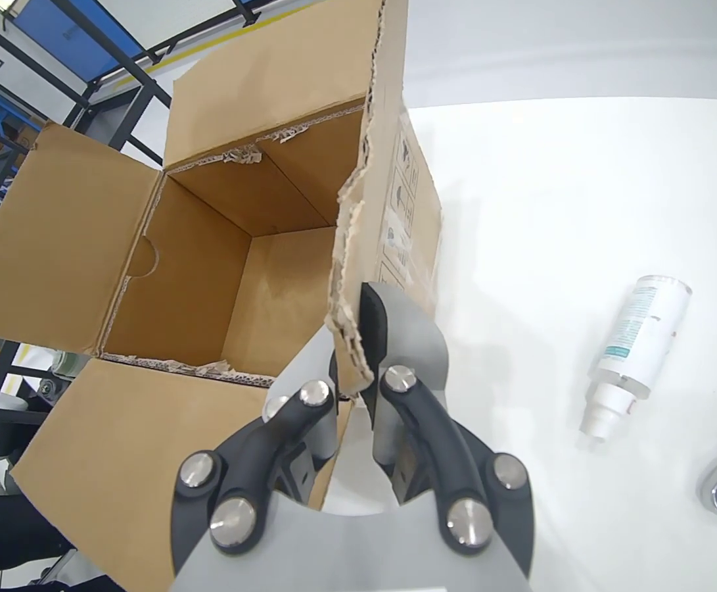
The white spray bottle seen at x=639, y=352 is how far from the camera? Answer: 8.8in.
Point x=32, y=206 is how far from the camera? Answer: 11.1in.
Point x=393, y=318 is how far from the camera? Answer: 3.7in.
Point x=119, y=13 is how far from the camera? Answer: 99.2in.
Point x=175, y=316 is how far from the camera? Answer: 15.0in.
